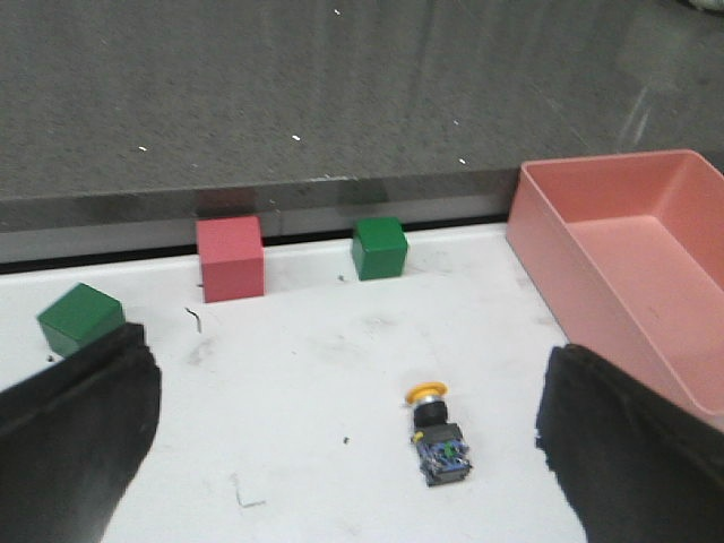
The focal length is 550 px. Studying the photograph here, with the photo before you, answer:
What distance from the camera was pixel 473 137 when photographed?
65.3cm

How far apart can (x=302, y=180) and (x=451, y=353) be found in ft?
0.75

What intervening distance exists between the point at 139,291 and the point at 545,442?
521 millimetres

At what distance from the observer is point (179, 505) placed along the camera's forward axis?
41.7 cm

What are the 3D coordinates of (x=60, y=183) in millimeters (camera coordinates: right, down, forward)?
(-280, -58, 519)

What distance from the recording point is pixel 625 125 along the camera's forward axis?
715mm

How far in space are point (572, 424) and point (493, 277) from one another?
54.1 centimetres

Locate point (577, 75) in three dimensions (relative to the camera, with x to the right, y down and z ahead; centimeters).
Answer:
(31.0, -24.7, 80.9)

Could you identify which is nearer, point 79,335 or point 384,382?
point 79,335

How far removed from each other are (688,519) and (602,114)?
0.74m

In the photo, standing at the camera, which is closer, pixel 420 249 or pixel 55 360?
pixel 55 360

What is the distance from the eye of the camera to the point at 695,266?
0.67 meters

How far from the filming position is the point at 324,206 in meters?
0.59

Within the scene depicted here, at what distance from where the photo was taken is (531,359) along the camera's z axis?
548 mm

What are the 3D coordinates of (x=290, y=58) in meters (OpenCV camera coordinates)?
(-0.098, -0.252, 0.748)

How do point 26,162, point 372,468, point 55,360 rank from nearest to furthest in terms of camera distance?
point 372,468
point 55,360
point 26,162

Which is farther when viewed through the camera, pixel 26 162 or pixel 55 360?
pixel 26 162

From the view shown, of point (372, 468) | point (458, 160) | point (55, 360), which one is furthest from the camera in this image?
point (458, 160)

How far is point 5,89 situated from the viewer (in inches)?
24.41

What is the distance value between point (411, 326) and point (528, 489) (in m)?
0.18

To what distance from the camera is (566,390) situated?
0.09m

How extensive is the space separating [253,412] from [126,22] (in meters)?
0.59

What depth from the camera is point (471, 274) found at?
2.041ft
